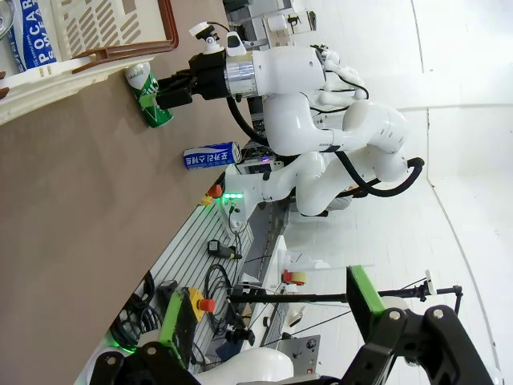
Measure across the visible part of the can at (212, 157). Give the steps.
Physical size ≈ 4.9 cm
Edges: (210, 145), (214, 166)
Size in pixels = √((214 - 210)² + (166 - 145)²) = 21 px
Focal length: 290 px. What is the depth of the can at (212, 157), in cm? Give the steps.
Depth = focal length × physical size / size in pixels = 290 × 4.9 / 21 = 67.7 cm
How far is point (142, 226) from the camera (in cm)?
55.9
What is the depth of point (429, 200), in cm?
321.6
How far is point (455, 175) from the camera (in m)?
3.486
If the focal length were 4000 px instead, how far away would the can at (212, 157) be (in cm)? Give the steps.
Depth = focal length × physical size / size in pixels = 4000 × 4.9 / 21 = 933.3 cm
